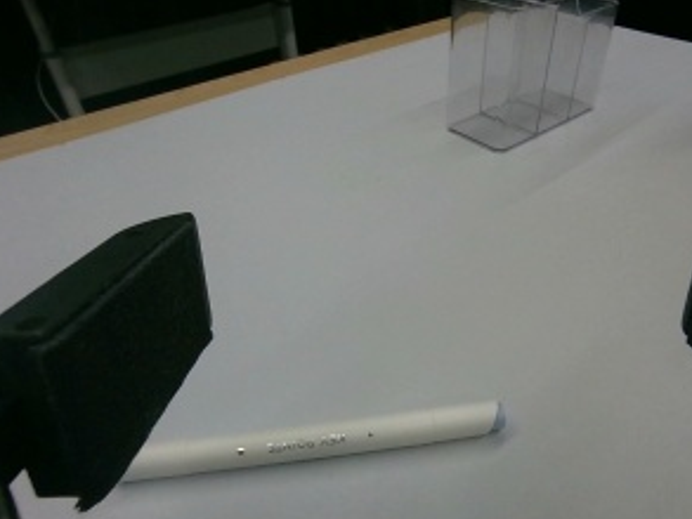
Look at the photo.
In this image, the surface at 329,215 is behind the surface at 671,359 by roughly 4.6 inches.
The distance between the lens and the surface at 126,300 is 2.8 inches.
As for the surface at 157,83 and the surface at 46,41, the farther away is the surface at 157,83.
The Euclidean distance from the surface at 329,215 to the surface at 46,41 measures 60.4 inches.
